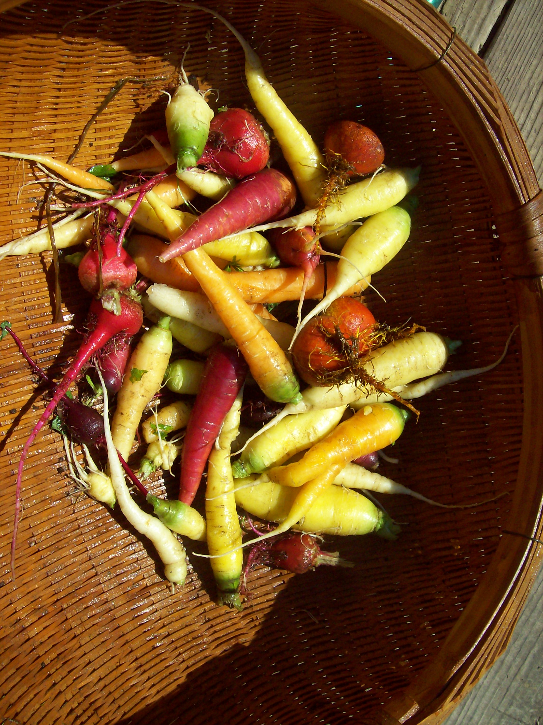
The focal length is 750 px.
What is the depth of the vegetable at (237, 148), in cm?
56.8
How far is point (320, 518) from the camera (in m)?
0.60
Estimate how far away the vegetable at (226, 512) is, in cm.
57.2
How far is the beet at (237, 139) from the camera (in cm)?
56.8
